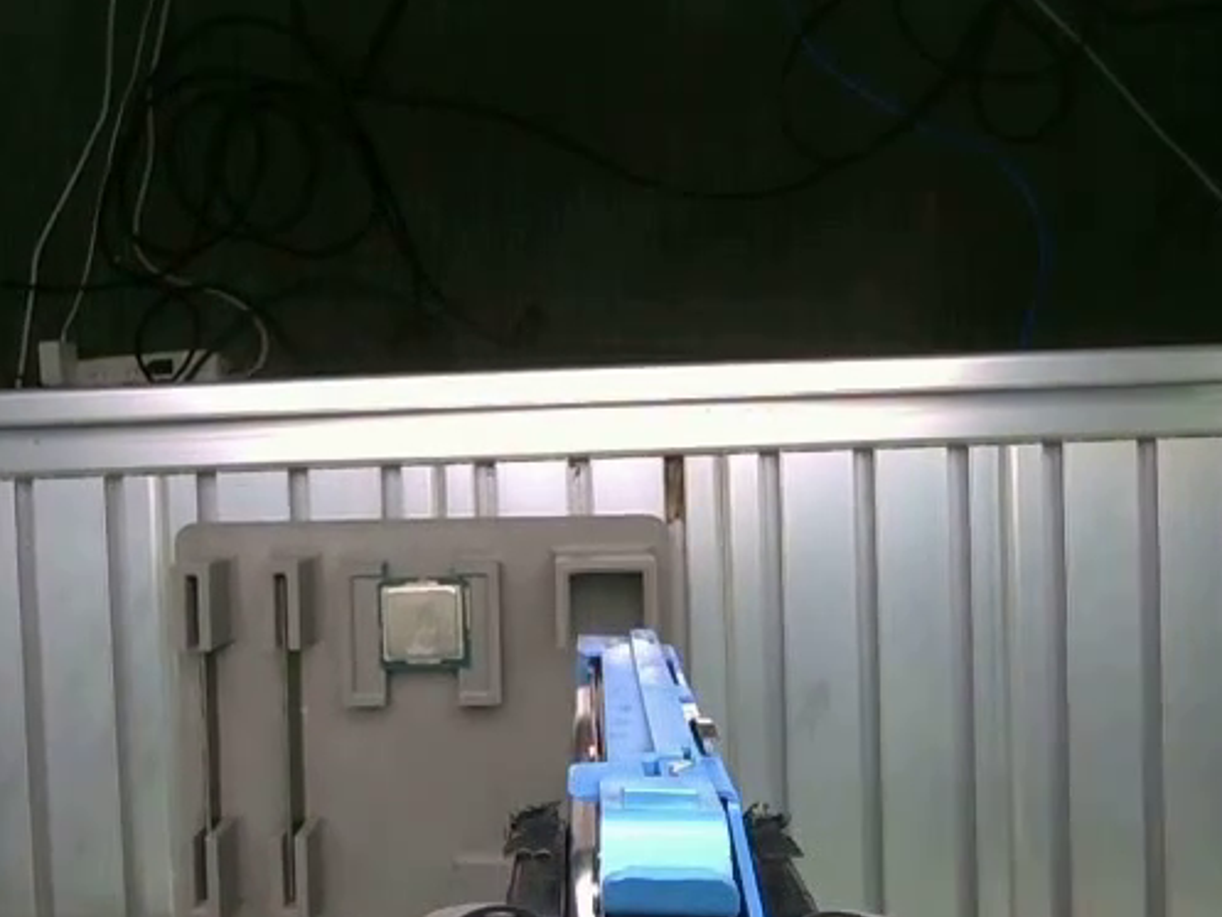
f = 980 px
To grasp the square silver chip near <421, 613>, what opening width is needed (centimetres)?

I'd estimate 3 centimetres.

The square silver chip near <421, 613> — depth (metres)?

Somewhere near 0.39 metres.

